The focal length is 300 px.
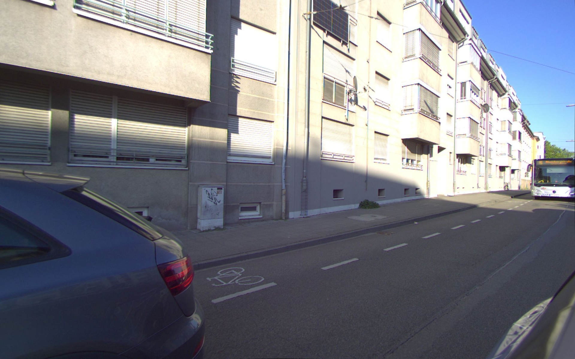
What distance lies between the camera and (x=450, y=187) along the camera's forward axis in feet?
71.6

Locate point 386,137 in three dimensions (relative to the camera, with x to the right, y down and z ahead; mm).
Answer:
(5066, -1830, 14595)

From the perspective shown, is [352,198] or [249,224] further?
[352,198]

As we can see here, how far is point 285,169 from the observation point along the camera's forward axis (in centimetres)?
950

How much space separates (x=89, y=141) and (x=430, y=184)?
1796cm

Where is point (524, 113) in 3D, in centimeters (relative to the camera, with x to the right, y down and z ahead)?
(3898, -972, 4803)

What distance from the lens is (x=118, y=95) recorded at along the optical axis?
681 centimetres

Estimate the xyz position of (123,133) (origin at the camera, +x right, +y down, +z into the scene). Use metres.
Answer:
(-3.71, -0.94, 6.86)

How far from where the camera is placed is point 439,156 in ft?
71.0

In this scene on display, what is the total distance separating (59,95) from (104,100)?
81cm

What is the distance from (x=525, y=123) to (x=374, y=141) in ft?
185

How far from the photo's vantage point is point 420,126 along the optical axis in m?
15.2

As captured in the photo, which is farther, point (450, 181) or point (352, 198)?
point (450, 181)

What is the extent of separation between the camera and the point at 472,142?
2269cm

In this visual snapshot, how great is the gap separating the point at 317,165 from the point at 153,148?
5480mm

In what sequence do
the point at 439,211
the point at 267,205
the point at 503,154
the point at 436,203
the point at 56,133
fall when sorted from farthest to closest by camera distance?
the point at 503,154 → the point at 436,203 → the point at 439,211 → the point at 267,205 → the point at 56,133

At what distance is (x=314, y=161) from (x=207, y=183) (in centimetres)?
404

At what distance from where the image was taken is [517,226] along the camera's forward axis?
8.96m

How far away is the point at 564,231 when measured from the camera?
8.07 metres

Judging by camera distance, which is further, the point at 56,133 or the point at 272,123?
the point at 272,123

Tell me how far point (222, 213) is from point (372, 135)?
8257 mm

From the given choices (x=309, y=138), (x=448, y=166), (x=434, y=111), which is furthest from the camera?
(x=448, y=166)

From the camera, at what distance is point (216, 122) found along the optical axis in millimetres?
8100
